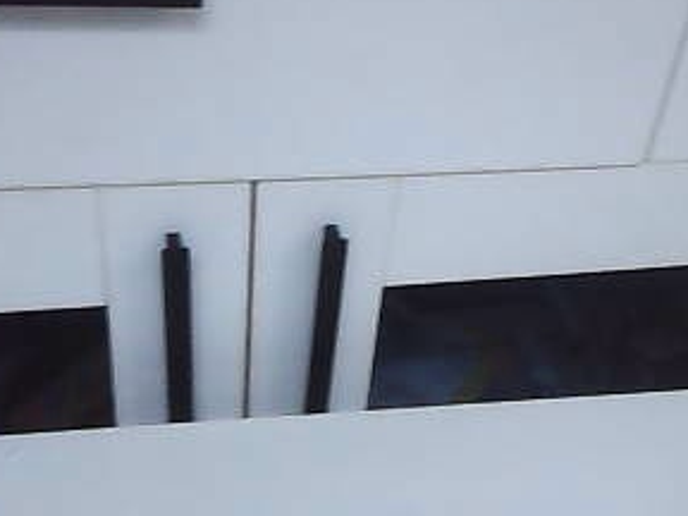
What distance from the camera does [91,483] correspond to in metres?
0.508

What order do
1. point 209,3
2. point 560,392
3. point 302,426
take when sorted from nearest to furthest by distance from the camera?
point 209,3
point 302,426
point 560,392

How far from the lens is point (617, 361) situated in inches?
25.61

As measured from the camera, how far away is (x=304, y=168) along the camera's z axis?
517 mm

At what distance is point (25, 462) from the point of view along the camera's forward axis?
0.516 meters

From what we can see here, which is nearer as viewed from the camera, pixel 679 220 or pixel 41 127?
pixel 41 127

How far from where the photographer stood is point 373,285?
0.571 meters

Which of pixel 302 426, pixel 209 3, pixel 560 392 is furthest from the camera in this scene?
pixel 560 392

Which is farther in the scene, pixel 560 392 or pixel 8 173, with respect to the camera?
pixel 560 392

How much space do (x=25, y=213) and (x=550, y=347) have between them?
303 mm

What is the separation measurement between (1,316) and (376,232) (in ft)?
0.615

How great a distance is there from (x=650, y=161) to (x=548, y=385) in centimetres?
16.3

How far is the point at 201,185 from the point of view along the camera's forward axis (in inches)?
20.13

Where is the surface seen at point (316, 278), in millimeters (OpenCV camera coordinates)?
(-14, 11, 559)

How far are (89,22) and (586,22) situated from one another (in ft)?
0.714

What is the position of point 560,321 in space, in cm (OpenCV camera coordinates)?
(12.5, 3.6, 61.7)

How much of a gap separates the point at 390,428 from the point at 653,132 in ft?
0.660

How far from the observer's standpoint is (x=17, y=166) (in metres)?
0.487

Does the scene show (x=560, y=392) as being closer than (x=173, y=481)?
No

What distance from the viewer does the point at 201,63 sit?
18.64 inches

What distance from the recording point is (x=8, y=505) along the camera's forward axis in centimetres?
49.5

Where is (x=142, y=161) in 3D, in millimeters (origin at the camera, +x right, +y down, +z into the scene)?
(-90, -43, 498)

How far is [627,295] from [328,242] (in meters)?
0.191
